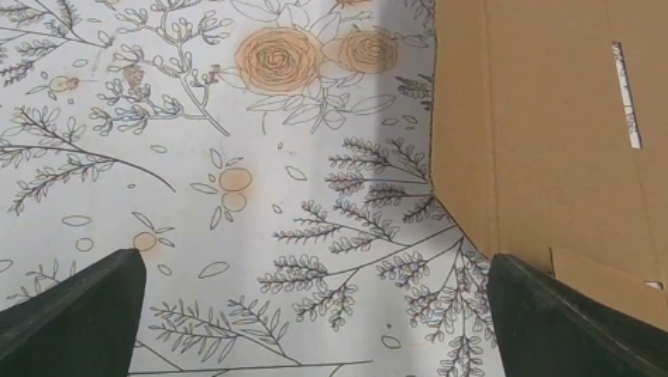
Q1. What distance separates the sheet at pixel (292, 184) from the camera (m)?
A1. 0.241m

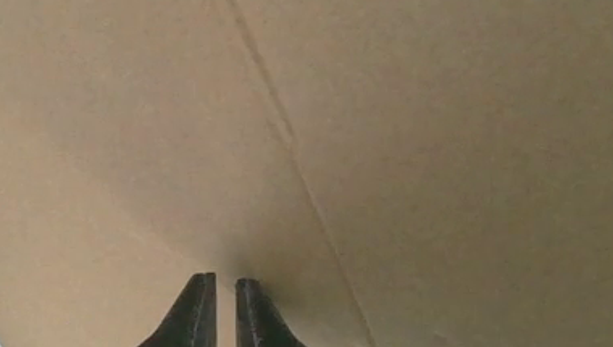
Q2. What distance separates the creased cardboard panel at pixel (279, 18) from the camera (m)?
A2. 0.101m

